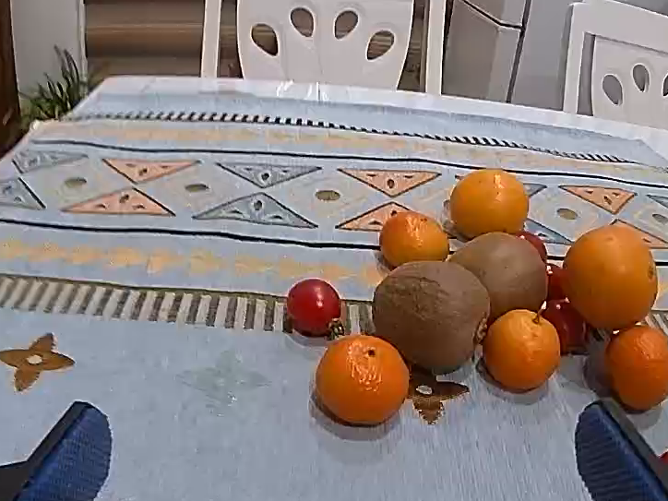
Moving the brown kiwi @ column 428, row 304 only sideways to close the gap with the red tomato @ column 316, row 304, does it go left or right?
left
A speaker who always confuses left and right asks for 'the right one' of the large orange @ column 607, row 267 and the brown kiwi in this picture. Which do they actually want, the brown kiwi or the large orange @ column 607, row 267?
the brown kiwi
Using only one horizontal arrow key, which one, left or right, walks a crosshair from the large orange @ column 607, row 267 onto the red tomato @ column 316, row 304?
left
